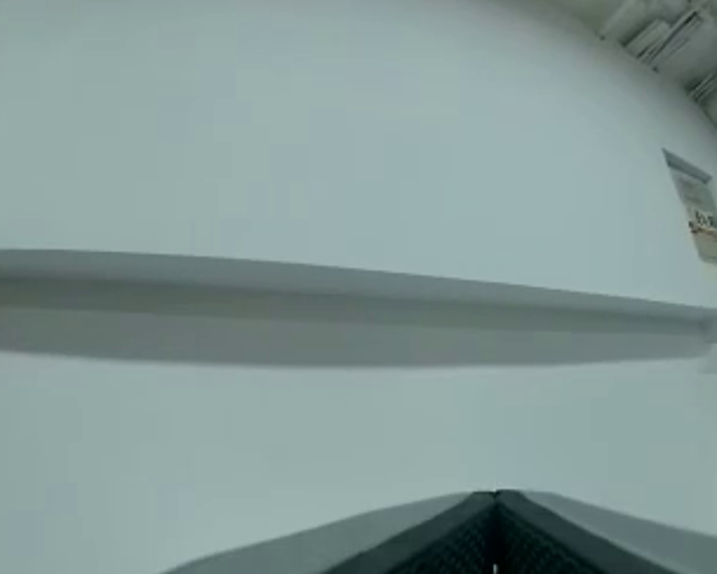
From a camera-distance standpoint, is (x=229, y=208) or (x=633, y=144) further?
(x=633, y=144)

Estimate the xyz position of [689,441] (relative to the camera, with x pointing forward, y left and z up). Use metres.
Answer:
(0.739, -1.037, -0.504)

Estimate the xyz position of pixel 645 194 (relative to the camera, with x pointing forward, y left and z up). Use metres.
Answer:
(0.890, -0.895, 0.341)

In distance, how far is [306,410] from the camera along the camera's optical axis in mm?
686

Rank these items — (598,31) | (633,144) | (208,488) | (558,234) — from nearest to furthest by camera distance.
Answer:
(208,488), (558,234), (633,144), (598,31)

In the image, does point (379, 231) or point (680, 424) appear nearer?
point (379, 231)

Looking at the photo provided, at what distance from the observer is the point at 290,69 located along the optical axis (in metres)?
0.803

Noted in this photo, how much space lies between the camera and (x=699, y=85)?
4.398ft

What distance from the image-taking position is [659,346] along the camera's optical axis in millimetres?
853

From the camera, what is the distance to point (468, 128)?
0.823 metres

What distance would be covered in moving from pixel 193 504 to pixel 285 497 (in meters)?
0.169

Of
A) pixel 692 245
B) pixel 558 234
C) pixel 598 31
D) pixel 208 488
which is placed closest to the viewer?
pixel 208 488

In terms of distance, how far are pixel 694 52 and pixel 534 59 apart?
1.307m

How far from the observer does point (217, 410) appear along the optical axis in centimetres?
66.9

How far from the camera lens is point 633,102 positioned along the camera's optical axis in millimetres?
1121

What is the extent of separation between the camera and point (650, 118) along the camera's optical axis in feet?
3.629

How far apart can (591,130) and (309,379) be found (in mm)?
1109

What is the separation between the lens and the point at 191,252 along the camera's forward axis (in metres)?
0.608

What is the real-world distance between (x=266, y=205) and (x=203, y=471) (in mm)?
483

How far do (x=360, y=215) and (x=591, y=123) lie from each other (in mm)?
891

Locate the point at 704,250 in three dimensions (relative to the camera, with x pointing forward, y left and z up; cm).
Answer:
(92.1, -127.0, 18.5)

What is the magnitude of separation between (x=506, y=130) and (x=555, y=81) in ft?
1.426

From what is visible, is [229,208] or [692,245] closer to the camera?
[229,208]
